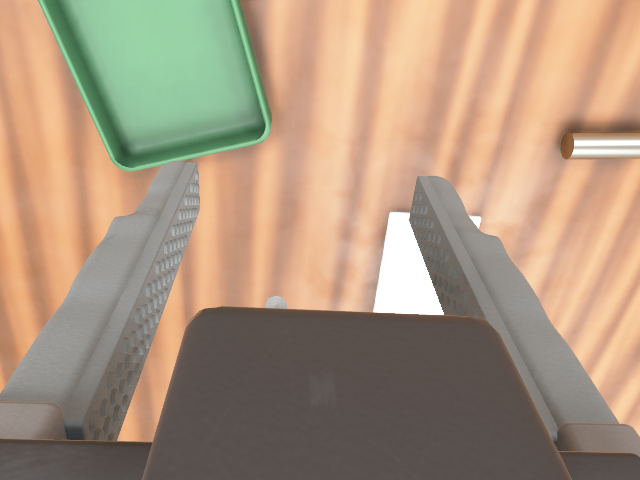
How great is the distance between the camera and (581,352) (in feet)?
1.306

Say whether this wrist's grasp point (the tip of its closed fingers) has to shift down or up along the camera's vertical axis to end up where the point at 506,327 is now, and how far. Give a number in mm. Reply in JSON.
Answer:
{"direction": "down", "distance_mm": 33}

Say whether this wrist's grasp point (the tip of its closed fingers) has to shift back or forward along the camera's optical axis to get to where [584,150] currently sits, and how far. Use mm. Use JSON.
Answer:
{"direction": "forward", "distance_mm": 126}

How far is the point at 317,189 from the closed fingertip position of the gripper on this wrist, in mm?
151

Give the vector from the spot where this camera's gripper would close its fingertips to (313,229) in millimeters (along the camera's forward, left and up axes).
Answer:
(165, 0, -9)

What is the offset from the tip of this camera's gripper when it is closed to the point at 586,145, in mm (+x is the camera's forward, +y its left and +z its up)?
(126, -156, 38)

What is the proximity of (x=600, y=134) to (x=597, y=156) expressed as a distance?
0.49 inches

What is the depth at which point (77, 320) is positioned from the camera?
9.3 centimetres

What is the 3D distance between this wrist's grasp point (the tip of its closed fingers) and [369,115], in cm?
14.3

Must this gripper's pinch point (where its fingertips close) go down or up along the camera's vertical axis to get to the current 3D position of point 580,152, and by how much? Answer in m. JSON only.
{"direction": "up", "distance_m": 0.035}

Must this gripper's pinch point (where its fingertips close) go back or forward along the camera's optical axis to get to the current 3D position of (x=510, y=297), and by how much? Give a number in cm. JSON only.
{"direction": "back", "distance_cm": 5.8}

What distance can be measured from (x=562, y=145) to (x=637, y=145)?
0.129 ft

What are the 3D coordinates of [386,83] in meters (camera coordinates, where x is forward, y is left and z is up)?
(0.287, -0.037, 0.087)

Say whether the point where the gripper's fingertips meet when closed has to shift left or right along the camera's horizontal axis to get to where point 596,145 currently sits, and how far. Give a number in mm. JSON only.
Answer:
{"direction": "right", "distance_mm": 162}

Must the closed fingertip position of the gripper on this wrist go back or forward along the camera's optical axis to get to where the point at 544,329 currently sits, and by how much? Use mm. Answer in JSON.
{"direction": "back", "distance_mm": 66}

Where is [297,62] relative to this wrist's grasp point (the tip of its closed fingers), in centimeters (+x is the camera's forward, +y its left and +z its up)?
(11.1, 0.8, 8.1)

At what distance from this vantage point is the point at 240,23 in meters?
0.247

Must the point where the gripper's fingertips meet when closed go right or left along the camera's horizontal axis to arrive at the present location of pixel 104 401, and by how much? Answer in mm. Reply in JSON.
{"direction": "left", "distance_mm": 31}

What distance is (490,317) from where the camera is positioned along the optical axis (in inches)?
4.13

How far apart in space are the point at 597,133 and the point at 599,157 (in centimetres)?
1.4
